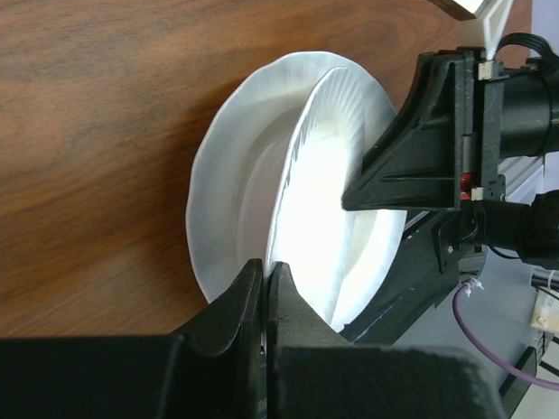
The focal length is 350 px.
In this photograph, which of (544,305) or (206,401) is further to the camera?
(544,305)

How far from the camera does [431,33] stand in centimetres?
36.9

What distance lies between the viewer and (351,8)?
29.2 centimetres

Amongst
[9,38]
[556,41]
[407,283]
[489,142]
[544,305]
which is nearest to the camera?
[9,38]

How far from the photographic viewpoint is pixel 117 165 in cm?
20.0

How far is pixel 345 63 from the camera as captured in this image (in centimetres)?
24.1

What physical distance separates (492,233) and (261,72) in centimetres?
38.1

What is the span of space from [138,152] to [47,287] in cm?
8.7

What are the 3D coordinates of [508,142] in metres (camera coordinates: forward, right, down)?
(0.226, 0.151, -0.044)

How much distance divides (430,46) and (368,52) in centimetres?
10.8

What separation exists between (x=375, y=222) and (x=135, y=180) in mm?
196

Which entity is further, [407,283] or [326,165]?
[407,283]

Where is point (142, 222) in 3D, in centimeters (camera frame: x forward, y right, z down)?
(21.3, -8.2, 0.8)

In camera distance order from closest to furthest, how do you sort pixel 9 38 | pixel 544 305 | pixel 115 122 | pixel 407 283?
pixel 9 38, pixel 115 122, pixel 407 283, pixel 544 305

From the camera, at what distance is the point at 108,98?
192 millimetres

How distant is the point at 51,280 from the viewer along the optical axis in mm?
188

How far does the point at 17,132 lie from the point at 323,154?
17.1 centimetres

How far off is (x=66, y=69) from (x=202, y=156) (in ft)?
0.260

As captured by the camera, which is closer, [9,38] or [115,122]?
[9,38]

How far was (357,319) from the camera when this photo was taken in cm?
35.6

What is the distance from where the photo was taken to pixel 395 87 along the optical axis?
0.345m

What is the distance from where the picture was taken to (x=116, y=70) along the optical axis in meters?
0.192

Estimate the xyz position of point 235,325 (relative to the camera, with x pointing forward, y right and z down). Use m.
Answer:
(0.081, -0.010, 0.027)
